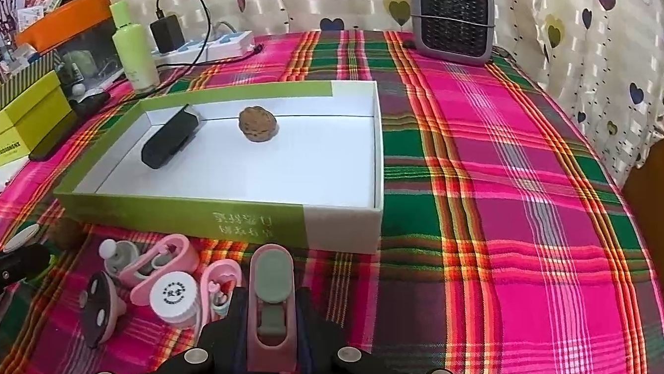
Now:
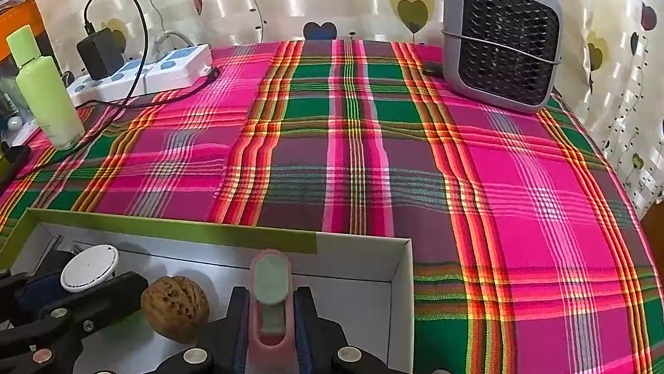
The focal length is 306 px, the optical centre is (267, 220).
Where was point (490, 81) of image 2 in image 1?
[443, 43]
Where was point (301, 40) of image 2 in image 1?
[318, 31]
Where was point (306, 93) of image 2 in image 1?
[323, 56]
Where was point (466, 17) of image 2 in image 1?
[423, 3]
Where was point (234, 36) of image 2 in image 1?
[268, 29]
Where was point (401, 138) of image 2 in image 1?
[381, 73]
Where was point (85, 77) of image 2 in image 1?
[154, 51]
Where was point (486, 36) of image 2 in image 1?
[437, 14]
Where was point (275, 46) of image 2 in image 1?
[299, 34]
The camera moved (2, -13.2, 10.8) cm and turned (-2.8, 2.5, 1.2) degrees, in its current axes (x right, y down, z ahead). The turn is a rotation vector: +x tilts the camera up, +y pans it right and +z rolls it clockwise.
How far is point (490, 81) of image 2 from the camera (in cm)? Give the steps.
In image 1: (443, 43)
Lens distortion: too large to triangulate
Depth ≈ 19.2 cm
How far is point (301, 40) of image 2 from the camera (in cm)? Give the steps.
In image 1: (318, 31)
Lens distortion: too large to triangulate
Depth ≈ 35.5 cm
